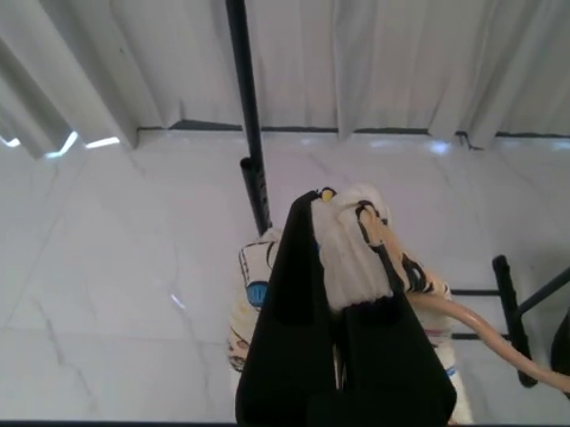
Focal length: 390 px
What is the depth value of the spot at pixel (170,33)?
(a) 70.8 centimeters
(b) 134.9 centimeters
b
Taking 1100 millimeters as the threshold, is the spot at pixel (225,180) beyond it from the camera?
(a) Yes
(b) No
a
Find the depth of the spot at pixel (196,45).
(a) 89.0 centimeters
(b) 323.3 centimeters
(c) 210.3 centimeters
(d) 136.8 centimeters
d
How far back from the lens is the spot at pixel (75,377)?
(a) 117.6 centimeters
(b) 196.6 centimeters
a
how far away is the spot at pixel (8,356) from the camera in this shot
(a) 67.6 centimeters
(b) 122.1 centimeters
b
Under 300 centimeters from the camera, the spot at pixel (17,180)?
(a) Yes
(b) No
a
